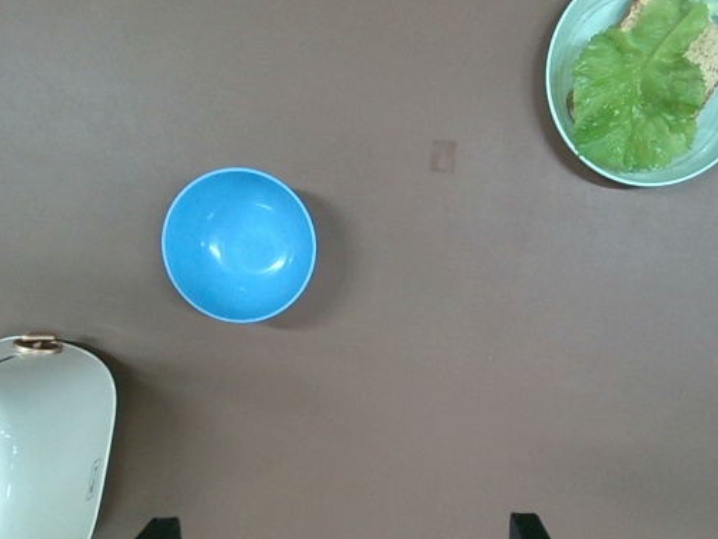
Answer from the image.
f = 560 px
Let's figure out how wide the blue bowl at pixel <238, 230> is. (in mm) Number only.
135
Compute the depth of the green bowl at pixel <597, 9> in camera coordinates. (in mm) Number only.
502
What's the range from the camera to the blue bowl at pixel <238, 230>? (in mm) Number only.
529
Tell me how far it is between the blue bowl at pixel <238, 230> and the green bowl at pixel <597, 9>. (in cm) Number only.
39.0
